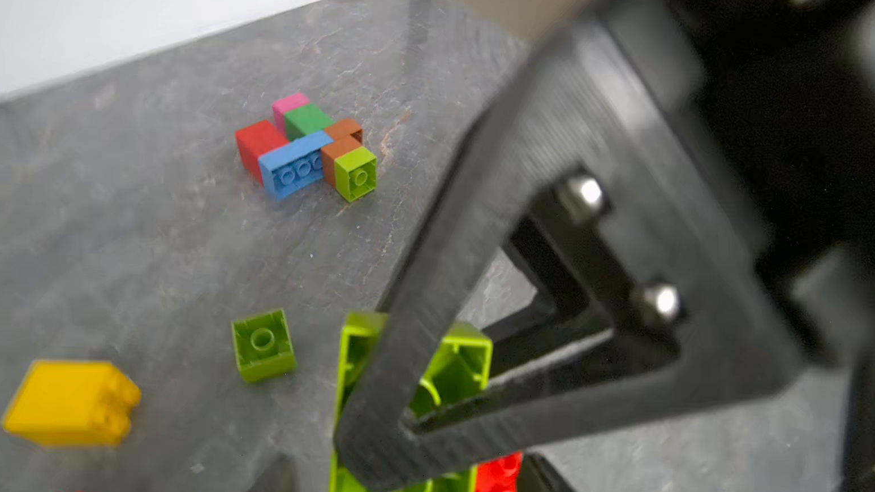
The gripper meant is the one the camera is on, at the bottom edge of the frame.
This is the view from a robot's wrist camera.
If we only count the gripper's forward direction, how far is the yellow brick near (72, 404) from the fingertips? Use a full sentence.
The axial distance from the jaws to the yellow brick near (72, 404) is 81 millimetres.
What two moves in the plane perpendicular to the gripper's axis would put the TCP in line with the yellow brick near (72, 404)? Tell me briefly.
Go 170 millimetres to the left and 56 millimetres down.
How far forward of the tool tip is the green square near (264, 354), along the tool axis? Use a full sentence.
Along the tool axis, the green square near (264, 354) sits beyond the tool tip by 123 millimetres.
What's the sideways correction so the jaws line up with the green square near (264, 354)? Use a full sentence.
To line the gripper up with the green square near (264, 354), it needs to move 87 millimetres to the left.
